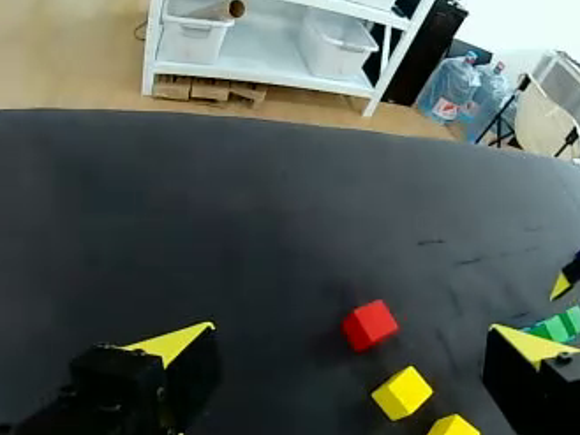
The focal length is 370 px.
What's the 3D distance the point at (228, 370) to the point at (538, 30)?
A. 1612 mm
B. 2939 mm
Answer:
B
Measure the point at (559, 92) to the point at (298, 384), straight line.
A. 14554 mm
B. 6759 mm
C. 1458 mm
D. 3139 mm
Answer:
D
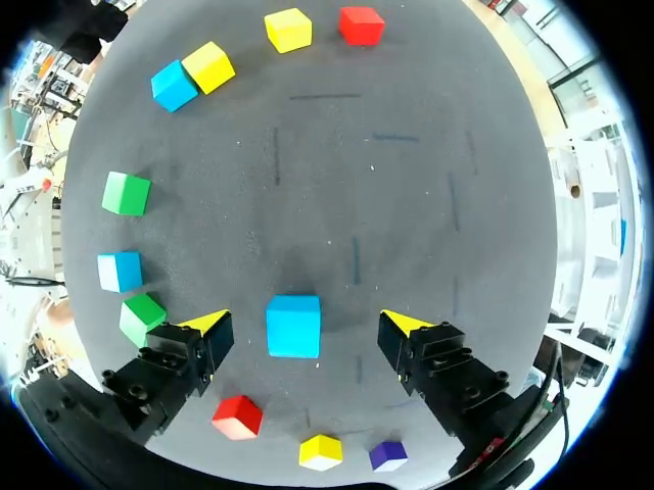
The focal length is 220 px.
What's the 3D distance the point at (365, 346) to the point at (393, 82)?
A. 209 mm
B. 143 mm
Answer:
A
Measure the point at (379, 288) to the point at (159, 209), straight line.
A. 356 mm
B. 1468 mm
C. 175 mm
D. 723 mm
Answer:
C
